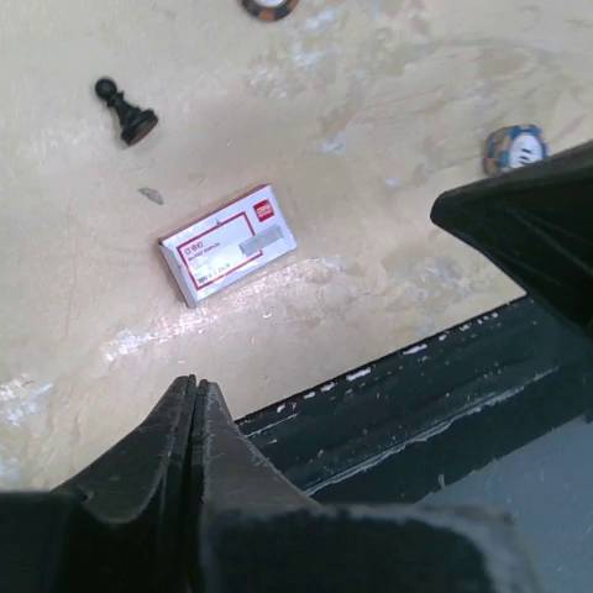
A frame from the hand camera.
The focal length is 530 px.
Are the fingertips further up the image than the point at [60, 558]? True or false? True
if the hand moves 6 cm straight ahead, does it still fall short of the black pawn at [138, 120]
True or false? True
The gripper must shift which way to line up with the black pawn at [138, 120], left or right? Left
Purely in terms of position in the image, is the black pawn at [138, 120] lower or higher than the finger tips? Higher
